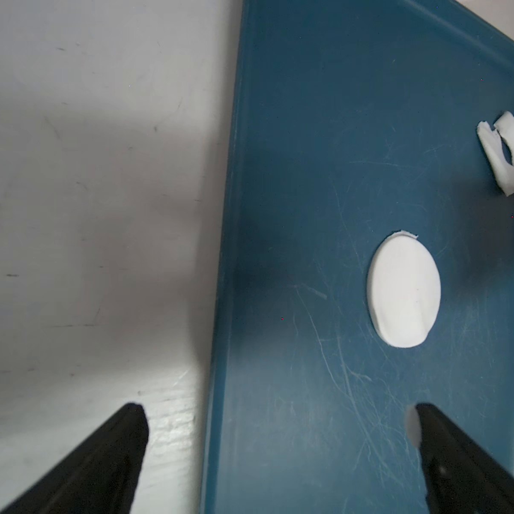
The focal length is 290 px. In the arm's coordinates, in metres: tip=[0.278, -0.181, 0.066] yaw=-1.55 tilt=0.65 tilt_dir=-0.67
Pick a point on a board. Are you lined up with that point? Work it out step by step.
Board: pixel (299, 133)
Going straight down, the gripper lands at: (238, 365)
Error right in the image ~ 0.032 m
Error up in the image ~ 0.109 m
Image right, in the arm's axes = (cos(yaw), sin(yaw)) = (cos(-1.55), sin(-1.55)) = (0.021, -1.000)
Image up, in the arm's axes = (-sin(yaw), cos(yaw)) = (1.000, 0.021)
Move = error right * image right + error up * image up = 0.032 * (0.021, -1.000) + 0.109 * (1.000, 0.021) = (0.110, -0.030) m
Target = tip + move = (0.278, -0.181) + (0.110, -0.030) = (0.388, -0.211) m
Length of the move = sqrt(0.110**2 + (-0.030)**2) = 0.114 m
Lined up (within 0.02 m)? 0.114 >= 0.02, so no
